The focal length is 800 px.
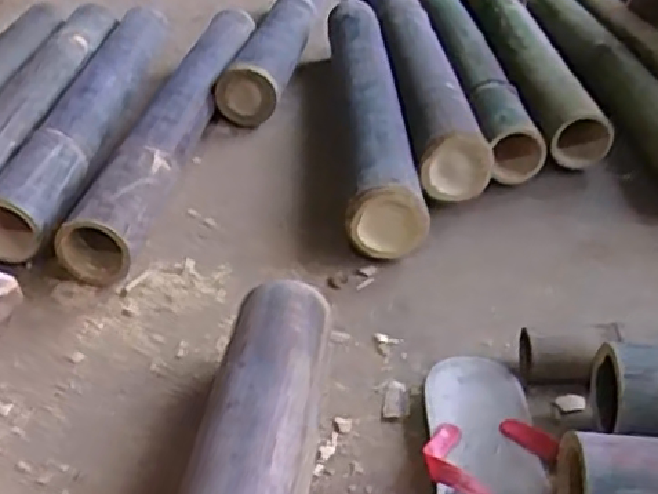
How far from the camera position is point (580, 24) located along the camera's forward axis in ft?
3.45

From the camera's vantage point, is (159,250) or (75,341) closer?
(75,341)

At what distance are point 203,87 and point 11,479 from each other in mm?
562

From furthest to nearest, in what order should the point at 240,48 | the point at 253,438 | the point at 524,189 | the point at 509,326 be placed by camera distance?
the point at 240,48, the point at 524,189, the point at 509,326, the point at 253,438

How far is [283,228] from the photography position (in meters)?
0.83

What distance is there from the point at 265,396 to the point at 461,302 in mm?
247

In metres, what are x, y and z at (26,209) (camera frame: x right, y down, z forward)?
(-0.282, -0.035, 0.748)

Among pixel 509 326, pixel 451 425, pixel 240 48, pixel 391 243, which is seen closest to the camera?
pixel 451 425

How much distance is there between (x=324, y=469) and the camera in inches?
22.46

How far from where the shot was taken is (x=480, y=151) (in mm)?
764

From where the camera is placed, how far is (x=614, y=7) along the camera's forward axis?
1.07 meters

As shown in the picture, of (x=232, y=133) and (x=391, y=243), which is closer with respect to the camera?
(x=391, y=243)

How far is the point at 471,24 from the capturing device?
1.11 meters

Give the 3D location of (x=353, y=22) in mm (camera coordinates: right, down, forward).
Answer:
(33, -297, 1056)

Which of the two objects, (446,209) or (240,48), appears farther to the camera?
(240,48)

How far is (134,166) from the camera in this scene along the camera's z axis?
80.2cm

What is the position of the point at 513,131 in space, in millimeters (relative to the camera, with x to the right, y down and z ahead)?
(179, -112, 774)

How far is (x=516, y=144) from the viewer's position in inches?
31.91

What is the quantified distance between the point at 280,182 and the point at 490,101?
0.822ft

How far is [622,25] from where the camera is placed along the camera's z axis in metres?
1.03

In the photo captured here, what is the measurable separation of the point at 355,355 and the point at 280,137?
0.41 m

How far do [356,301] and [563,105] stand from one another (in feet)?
1.32

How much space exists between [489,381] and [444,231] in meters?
0.21
